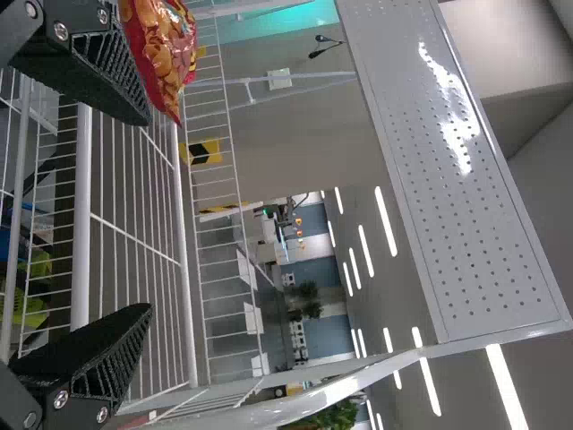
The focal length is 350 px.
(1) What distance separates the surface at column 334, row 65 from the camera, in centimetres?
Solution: It's roughly 188.8 cm from the lens.
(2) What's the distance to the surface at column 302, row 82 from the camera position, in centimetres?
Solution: I'd say 188.0 cm.
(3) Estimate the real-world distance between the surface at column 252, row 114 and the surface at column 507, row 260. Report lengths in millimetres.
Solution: Just about 1523 mm.
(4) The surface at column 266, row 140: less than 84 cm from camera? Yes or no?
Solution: no
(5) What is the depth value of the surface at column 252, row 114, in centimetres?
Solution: About 182.9 cm.
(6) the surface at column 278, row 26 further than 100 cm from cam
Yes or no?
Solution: yes
